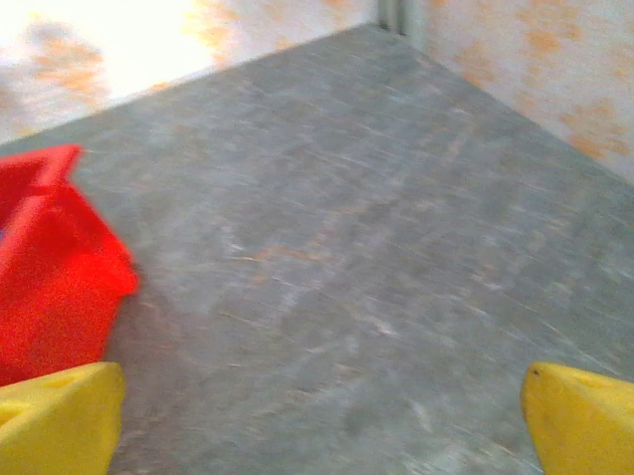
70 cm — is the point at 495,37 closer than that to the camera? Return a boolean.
true
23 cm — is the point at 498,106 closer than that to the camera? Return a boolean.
false
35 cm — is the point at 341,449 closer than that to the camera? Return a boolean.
true
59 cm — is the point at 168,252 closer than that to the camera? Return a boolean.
true
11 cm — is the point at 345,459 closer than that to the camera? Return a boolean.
false
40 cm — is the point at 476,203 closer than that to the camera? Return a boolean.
true
